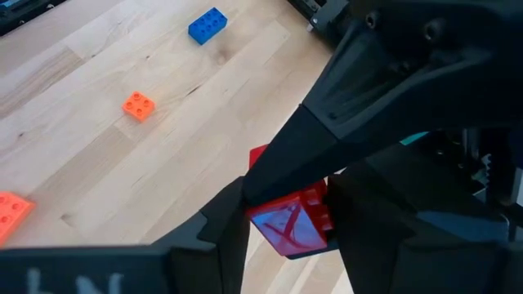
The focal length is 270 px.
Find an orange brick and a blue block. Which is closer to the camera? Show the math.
Orange brick: pixel (139, 105), depth: about 38.0 cm
Blue block: pixel (206, 27), depth: about 44.7 cm
Depths: 38.0 < 44.7
Closer to the camera: orange brick
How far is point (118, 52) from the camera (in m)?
0.41
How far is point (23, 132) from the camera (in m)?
0.34
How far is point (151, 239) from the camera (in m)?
0.36
